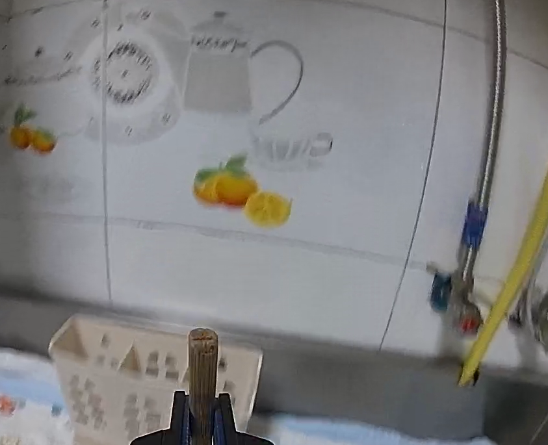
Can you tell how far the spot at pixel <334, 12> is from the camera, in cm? 34.3 centimetres
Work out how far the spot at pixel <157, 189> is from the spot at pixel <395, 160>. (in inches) 9.6 inches
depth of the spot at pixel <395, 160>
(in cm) 38.4 centimetres
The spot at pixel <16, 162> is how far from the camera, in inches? 15.8 inches
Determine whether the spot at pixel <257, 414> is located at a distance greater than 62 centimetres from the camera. no
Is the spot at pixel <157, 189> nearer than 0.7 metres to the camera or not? yes
